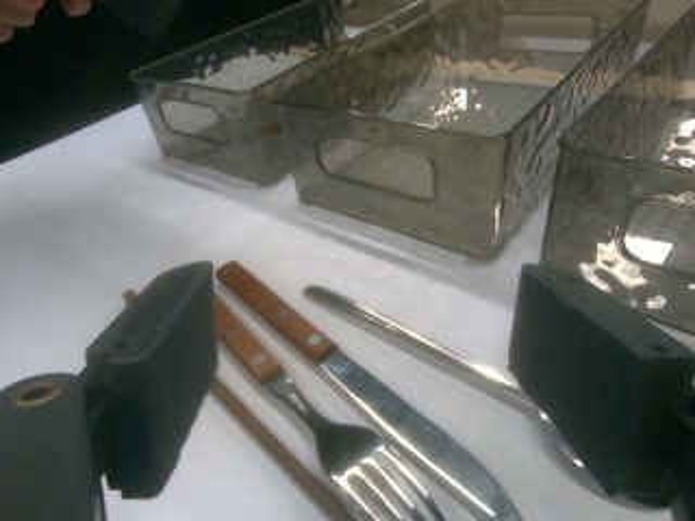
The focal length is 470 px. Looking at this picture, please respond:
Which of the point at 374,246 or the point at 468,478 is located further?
the point at 374,246

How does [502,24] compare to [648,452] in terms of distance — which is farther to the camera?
[502,24]

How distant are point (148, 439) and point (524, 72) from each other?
1.562 ft

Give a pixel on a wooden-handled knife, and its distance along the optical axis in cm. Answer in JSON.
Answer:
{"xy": [339, 363], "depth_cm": 21.9}

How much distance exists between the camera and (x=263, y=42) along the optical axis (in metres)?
0.502

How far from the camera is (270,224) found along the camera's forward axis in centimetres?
32.8

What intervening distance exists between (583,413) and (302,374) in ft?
0.513

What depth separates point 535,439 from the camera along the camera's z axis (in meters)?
0.187

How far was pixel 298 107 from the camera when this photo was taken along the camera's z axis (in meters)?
0.285

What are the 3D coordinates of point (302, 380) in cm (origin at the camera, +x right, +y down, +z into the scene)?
(-2.1, 5.7, 22.2)

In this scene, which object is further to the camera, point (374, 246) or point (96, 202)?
point (96, 202)

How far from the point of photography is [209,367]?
92 millimetres

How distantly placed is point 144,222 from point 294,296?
159mm

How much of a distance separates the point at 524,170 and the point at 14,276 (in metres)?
0.339

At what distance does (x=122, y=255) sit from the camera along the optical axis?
32.2 centimetres

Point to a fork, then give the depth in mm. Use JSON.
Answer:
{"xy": [318, 428], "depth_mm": 195}

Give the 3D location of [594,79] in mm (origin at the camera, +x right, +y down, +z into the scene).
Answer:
(156, -115, 307)

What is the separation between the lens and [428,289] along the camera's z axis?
260mm

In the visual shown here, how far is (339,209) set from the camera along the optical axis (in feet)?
1.051
